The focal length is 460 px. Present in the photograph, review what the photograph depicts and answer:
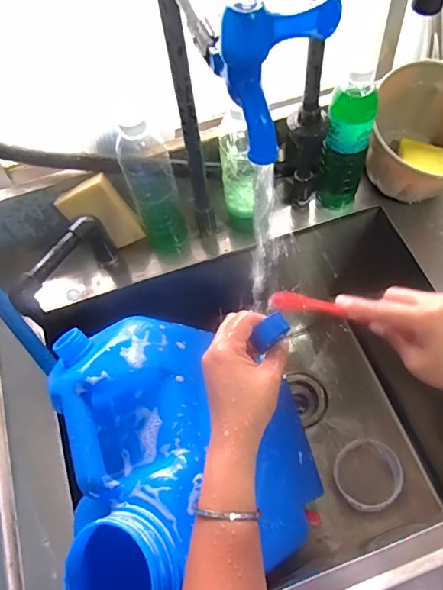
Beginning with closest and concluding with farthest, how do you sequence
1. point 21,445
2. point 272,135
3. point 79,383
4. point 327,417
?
1. point 272,135
2. point 79,383
3. point 21,445
4. point 327,417

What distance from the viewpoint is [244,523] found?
350 millimetres

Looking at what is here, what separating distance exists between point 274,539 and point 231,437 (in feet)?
0.76

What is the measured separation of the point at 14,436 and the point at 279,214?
0.49 meters

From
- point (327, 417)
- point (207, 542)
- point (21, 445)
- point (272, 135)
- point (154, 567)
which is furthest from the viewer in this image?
point (327, 417)

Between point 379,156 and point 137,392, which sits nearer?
point 137,392

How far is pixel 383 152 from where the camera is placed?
24.34 inches

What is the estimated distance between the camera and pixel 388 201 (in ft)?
2.28

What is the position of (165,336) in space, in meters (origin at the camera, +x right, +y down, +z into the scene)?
(-0.063, 0.049, 0.521)

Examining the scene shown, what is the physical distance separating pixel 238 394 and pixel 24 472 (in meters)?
0.32

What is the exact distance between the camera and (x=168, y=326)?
1.788ft

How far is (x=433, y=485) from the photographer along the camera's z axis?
0.79 metres

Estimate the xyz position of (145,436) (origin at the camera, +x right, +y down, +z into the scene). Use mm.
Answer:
(-82, 154, 489)

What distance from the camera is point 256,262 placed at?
0.38 metres

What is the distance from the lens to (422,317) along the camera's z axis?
1.202 ft

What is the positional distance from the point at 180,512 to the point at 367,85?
510 millimetres

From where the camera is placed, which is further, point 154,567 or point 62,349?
point 62,349

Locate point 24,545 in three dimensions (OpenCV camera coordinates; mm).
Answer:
(-216, 276, 497)

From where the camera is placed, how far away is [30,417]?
0.56 metres

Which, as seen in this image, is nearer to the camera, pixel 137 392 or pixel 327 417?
pixel 137 392

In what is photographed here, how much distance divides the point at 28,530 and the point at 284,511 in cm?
30.0

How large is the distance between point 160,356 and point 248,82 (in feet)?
0.99

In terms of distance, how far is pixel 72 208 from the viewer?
623 millimetres
